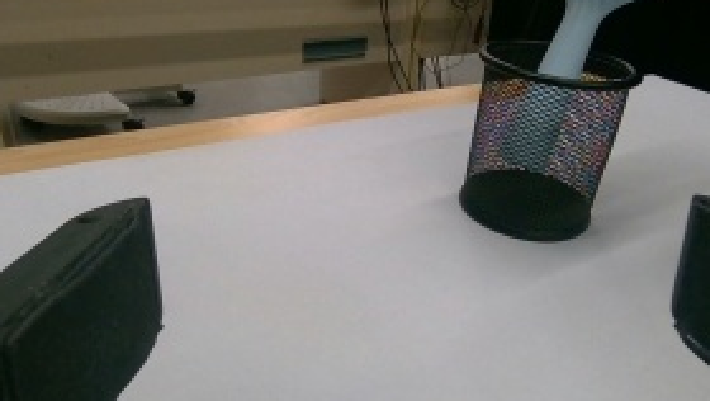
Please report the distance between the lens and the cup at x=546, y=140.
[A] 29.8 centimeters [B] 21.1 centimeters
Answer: A
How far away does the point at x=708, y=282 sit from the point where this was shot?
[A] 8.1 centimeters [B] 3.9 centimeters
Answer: A
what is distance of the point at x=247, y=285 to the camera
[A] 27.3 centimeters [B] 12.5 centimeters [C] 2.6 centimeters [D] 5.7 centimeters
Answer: A
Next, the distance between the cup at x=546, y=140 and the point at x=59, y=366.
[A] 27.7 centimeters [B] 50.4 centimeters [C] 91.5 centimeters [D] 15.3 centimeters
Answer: A
